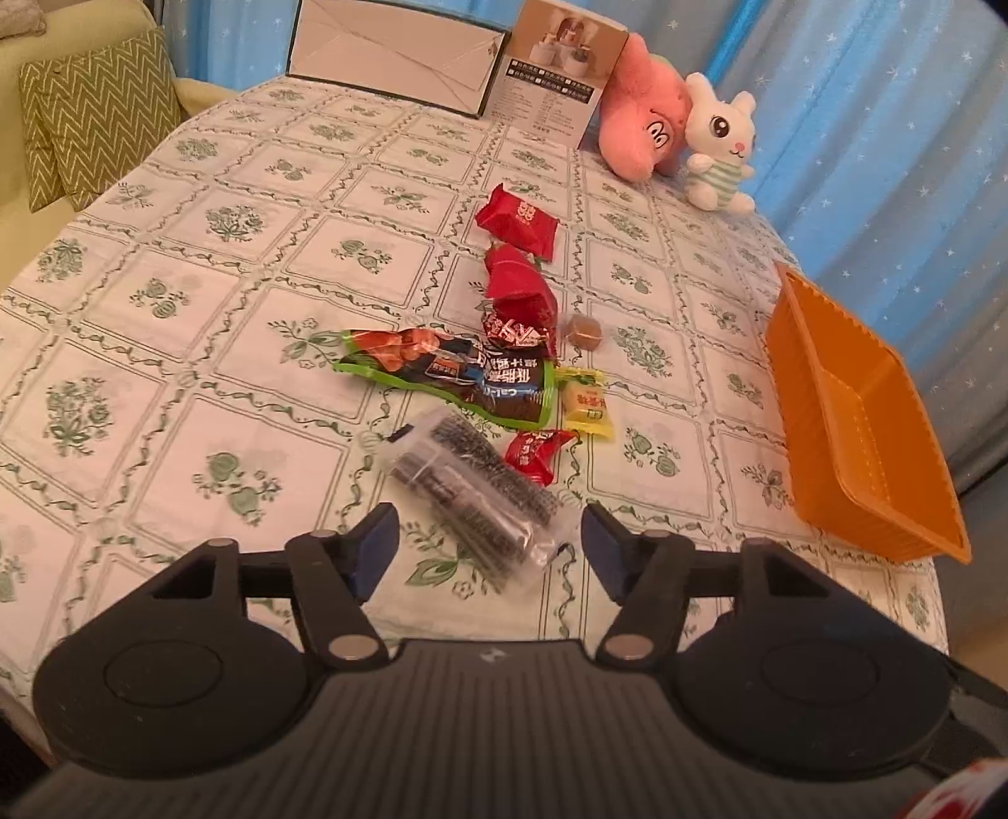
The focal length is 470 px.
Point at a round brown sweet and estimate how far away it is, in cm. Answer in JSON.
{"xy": [584, 331], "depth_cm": 29.6}
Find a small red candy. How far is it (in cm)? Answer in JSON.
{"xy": [536, 454], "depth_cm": 21.7}
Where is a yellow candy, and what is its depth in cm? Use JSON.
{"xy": [585, 403], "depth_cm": 25.4}
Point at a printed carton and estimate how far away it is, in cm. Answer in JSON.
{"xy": [560, 68], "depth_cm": 46.8}
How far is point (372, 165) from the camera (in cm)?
36.6
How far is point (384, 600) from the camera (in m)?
0.17
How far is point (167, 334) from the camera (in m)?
0.21
